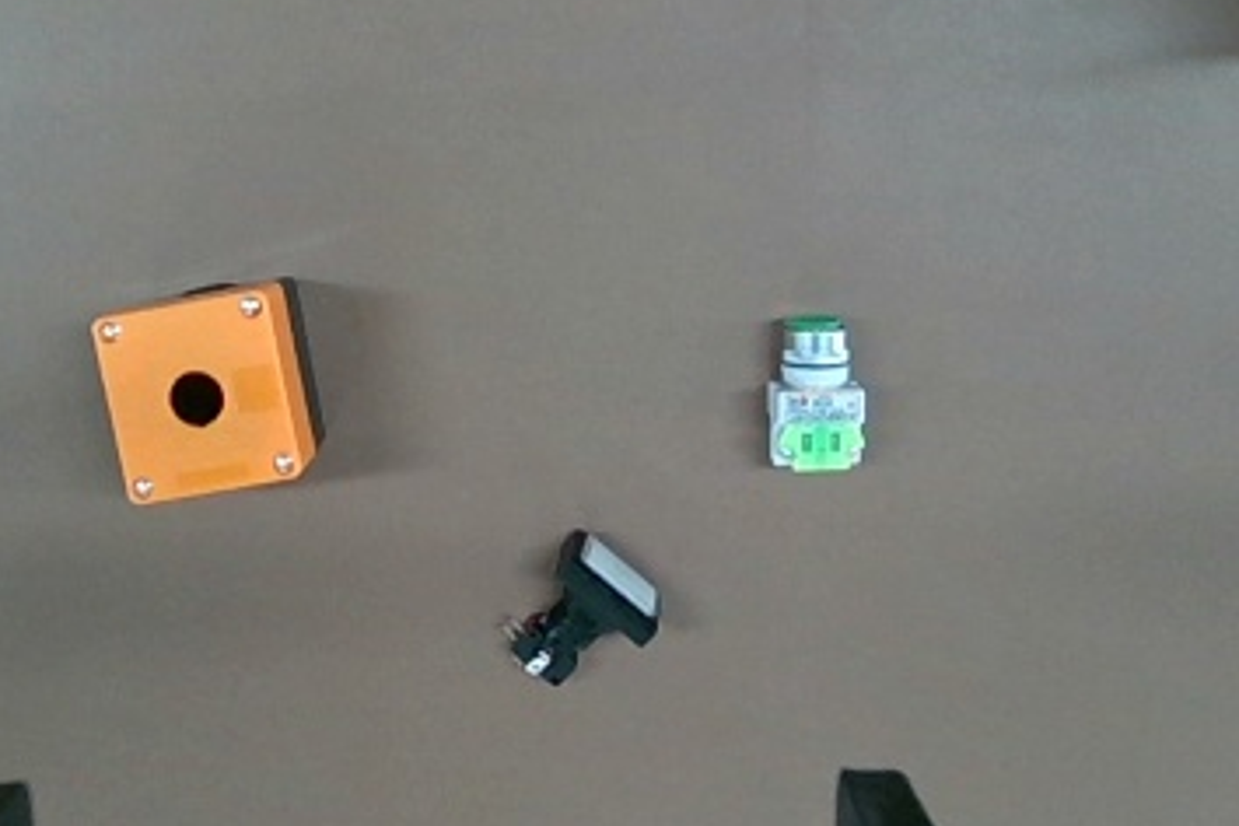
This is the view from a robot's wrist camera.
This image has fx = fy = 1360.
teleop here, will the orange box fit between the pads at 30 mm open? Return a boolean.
False
